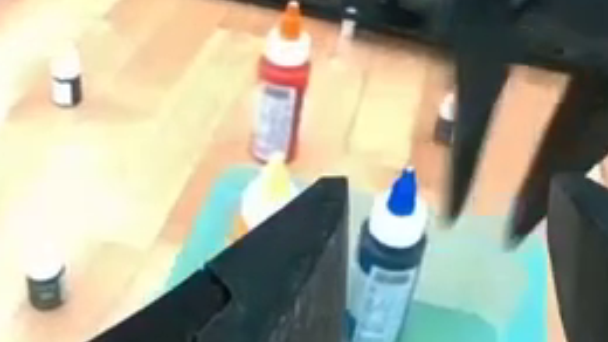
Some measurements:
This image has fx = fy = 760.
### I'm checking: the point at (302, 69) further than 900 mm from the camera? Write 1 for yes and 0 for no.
0

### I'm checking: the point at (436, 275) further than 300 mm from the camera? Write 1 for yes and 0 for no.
1

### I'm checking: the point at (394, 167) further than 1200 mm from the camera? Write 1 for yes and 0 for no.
0

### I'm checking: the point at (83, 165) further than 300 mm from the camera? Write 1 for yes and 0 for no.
1

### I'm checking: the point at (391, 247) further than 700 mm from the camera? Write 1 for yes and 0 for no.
0

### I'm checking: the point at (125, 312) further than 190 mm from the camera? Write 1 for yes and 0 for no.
1

